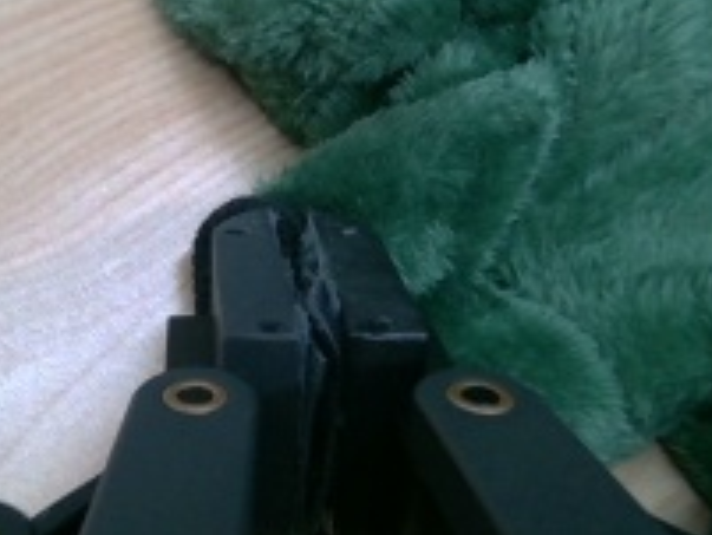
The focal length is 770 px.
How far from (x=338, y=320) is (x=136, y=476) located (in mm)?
29

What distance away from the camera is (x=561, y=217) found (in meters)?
0.121

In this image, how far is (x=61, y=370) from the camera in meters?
0.102

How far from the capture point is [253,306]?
0.267 ft

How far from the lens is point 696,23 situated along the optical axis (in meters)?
0.136

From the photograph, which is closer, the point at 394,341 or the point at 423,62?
the point at 394,341

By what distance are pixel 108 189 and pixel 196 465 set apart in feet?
0.212

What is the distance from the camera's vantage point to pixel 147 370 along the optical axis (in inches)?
4.20

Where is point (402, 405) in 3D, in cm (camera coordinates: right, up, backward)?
(0.4, -1.4, -8.0)

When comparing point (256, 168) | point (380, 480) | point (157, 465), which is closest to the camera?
point (157, 465)

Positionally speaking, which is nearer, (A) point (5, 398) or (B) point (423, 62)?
(A) point (5, 398)

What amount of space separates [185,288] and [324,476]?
0.140 ft

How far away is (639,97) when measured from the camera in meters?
0.133

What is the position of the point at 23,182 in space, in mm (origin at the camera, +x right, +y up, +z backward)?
(-50, 13, -109)

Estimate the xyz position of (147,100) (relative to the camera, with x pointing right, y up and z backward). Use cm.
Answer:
(-3.4, 2.7, -12.3)

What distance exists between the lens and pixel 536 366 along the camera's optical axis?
0.106 metres

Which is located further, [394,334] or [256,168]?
[256,168]

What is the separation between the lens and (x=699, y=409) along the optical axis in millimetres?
118

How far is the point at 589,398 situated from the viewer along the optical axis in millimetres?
109

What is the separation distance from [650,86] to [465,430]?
8.5 cm

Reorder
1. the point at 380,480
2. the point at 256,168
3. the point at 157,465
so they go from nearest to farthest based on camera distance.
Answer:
1. the point at 157,465
2. the point at 380,480
3. the point at 256,168

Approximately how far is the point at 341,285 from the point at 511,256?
3.6 centimetres
